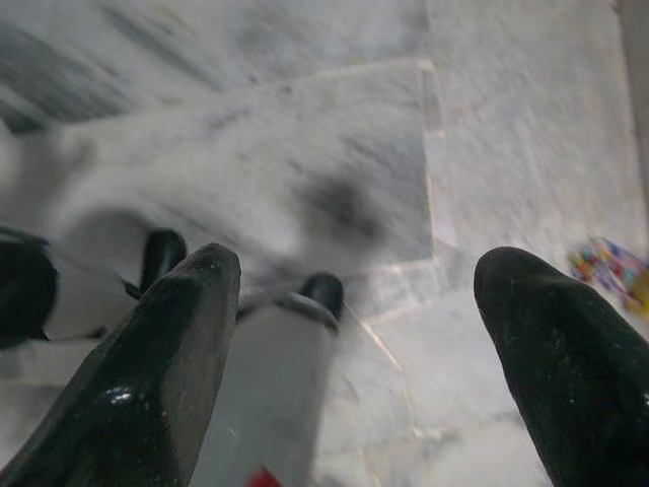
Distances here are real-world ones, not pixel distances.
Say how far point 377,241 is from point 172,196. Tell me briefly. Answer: Approximately 33.8 centimeters.
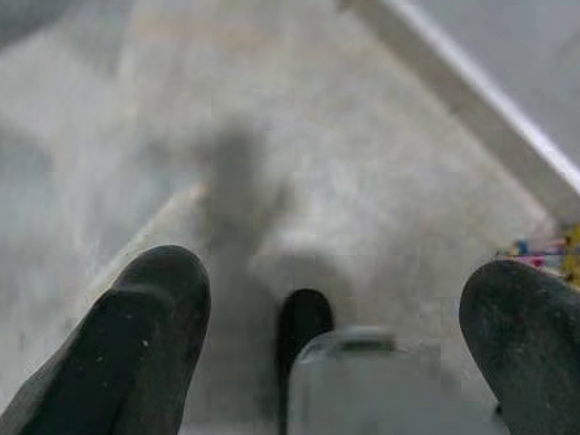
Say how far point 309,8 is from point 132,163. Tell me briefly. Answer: Approximately 29.0 centimeters.
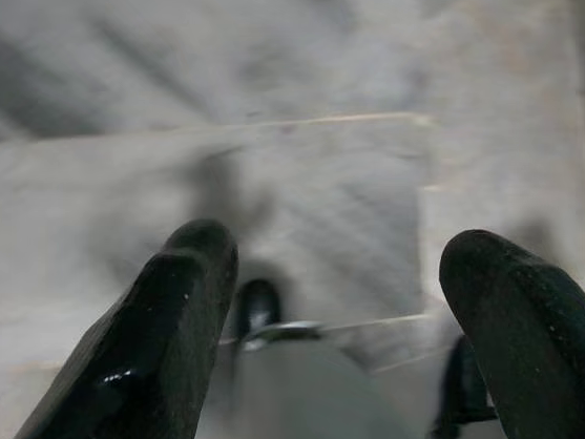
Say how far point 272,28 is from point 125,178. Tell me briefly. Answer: Approximately 34.4 centimeters.
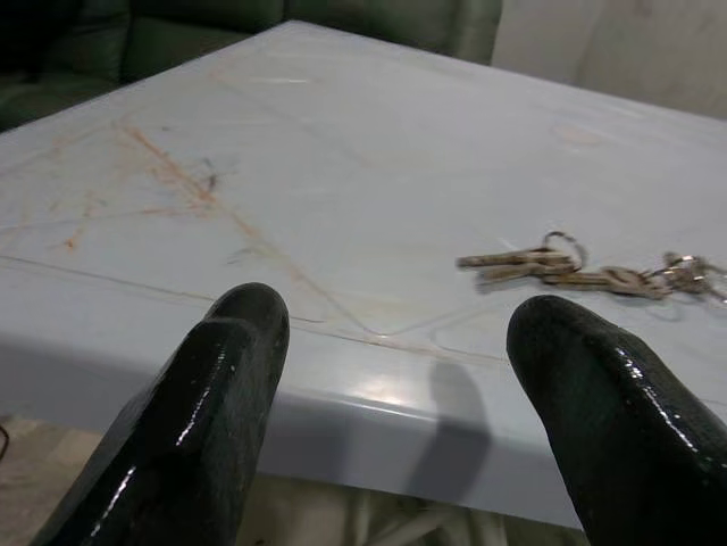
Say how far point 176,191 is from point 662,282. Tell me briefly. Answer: Approximately 23.6 centimeters.
